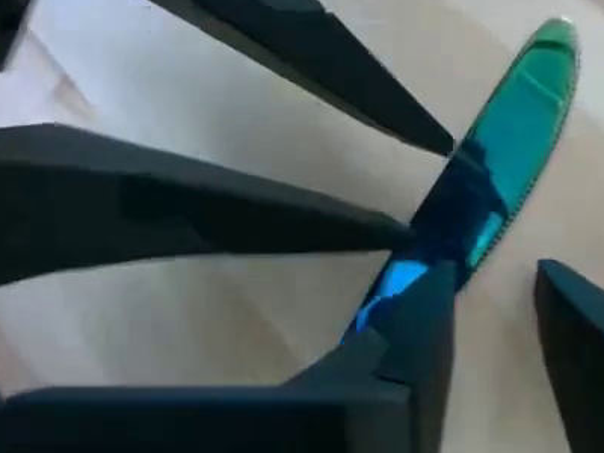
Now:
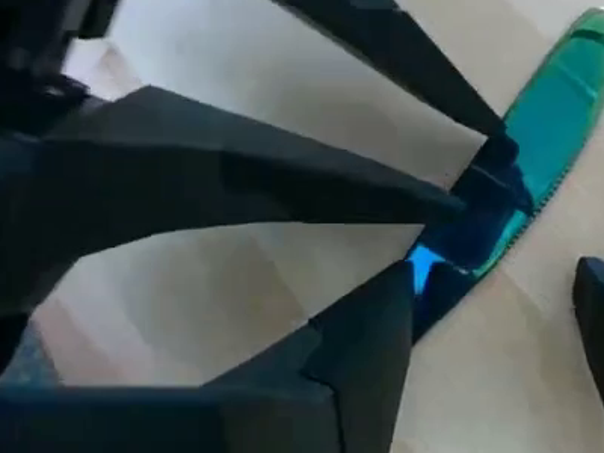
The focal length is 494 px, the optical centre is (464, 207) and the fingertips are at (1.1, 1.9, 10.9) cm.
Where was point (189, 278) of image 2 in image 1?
[163, 311]
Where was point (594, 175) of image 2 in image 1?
[563, 180]
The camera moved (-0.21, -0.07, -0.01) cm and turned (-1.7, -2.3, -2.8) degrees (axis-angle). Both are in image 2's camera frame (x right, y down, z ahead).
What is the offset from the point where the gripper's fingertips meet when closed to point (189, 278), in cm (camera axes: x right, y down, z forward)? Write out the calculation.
Same point in image 1: (163, 311)
Lens distortion: small
Corrected for the turn = (163, 311) rotated by (1.7, 2.3, 2.8) degrees = (187, 280)
Parallax in x = 187 - 189 = -2 px, too small to triangulate
Depth ≈ 14.3 cm
Right of the camera = (x - centre x) × depth / focal length = (189 - 464) × 14.3 / 494 = -8.0 cm
Down from the camera = (y - centre y) × depth / focal length = (278 - 207) × 14.3 / 494 = 2.1 cm
Offset = (right, down, depth) - fingertips = (-8.0, 2.1, 14.3) - (1.1, 1.9, 10.9) = (-9.1, 0.2, 3.4) cm
Between the fingers? no
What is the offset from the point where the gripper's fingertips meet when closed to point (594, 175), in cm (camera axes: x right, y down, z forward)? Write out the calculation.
Same point in image 1: (563, 180)
Lens distortion: small, but the shift is too small to rely on once the turn is undone
Depth ≈ 11.5 cm
Right of the camera = (x - centre x) × depth / focal length = (594 - 464) × 11.5 / 494 = 3.0 cm
Down from the camera = (y - centre y) × depth / focal length = (175 - 207) × 11.5 / 494 = -0.7 cm
Offset = (right, down, depth) - fingertips = (3.0, -0.7, 11.5) - (1.1, 1.9, 10.9) = (1.9, -2.6, 0.6) cm
Between the fingers? no
